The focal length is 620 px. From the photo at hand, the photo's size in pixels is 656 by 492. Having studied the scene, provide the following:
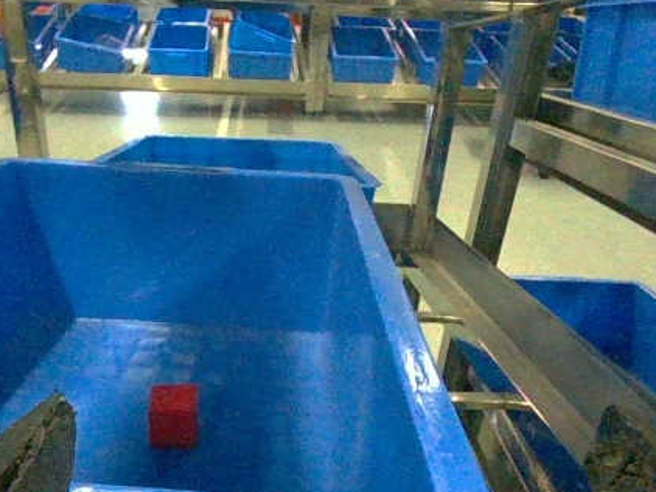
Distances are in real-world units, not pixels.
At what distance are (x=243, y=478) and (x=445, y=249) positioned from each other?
24.72 inches

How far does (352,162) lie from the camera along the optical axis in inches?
33.58

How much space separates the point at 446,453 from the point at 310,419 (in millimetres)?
318

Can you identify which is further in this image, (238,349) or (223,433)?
(238,349)

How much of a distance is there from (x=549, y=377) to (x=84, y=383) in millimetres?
447

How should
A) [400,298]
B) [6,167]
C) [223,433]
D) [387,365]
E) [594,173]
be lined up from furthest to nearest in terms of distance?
1. [594,173]
2. [6,167]
3. [223,433]
4. [400,298]
5. [387,365]

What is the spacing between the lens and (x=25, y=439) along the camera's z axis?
0.263ft

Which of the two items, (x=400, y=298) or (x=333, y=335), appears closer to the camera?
(x=400, y=298)

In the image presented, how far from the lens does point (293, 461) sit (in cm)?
45.7

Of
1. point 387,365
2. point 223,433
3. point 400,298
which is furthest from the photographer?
point 223,433

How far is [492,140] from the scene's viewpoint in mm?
1002

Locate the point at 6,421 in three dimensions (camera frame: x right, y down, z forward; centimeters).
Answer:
(-25.1, 13.7, 46.5)

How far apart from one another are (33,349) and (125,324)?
0.10 meters

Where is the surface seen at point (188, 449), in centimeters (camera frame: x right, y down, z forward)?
(-10.5, 15.3, 45.8)

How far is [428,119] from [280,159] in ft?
0.79

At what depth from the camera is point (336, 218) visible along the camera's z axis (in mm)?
614

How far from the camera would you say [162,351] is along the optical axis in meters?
0.59

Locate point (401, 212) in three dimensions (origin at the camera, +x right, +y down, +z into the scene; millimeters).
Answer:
(123, -55, 1077)

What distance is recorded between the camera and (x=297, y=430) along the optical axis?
49.4 centimetres

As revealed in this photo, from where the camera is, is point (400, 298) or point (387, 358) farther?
point (400, 298)

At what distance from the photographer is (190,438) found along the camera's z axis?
0.45m

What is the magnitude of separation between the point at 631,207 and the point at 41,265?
609 millimetres

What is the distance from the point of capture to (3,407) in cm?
48.3
